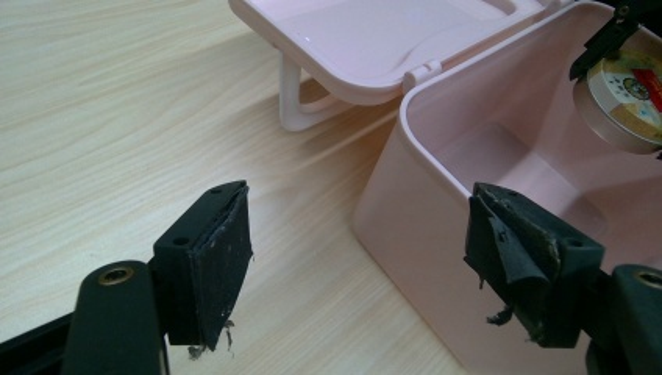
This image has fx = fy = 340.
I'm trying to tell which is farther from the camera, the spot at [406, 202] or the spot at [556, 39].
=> the spot at [556, 39]
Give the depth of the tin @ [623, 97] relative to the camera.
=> 20.3 centimetres
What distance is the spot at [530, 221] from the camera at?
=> 7.6 centimetres
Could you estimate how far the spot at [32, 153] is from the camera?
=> 24.9 centimetres
